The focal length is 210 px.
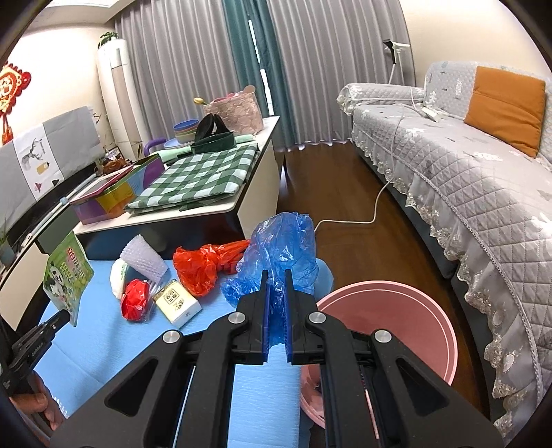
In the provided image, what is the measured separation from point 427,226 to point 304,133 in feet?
5.561

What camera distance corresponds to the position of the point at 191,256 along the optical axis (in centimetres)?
27.3

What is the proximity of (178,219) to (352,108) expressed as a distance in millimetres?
1453

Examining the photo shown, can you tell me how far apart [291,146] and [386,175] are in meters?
1.311

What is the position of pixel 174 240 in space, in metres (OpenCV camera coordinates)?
(-0.192, 0.027, 0.370)

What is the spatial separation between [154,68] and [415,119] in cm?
243.1

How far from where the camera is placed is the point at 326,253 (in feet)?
2.525

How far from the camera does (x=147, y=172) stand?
19.16 inches

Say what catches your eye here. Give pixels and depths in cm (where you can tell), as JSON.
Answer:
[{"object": "small cream-yellow carton", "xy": [177, 303], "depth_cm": 27.5}, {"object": "folded green checked cloth", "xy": [200, 179], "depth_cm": 41.5}, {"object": "grey quilted sofa", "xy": [465, 165]}, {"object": "red crumpled wrapper", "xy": [135, 303], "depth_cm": 27.3}, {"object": "round pink plastic basin", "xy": [414, 296], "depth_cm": 27.7}, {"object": "clear dimpled plastic cup", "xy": [143, 261]}]

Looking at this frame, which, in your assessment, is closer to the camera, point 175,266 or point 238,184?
point 175,266

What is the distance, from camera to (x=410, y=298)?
281 millimetres

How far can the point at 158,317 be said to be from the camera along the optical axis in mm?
286

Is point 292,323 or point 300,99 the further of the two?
point 300,99

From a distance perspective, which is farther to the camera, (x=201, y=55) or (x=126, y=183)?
(x=201, y=55)

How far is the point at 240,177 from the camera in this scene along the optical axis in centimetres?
36.9

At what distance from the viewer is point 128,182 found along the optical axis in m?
0.416

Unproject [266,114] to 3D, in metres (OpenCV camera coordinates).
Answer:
(-0.092, -1.102, 1.883)

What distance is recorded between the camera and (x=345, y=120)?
1.840m
